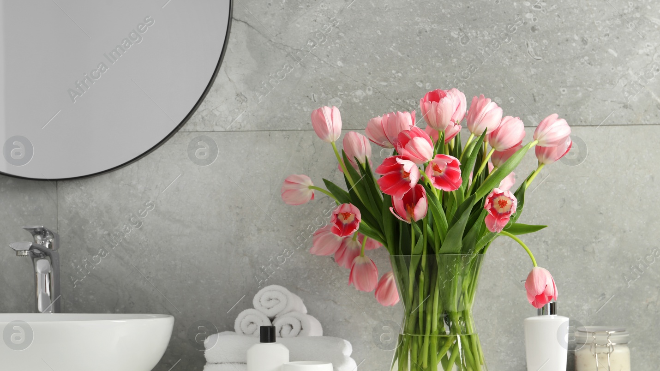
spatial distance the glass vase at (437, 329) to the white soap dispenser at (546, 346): 0.25 metres.
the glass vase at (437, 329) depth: 1.38 metres.
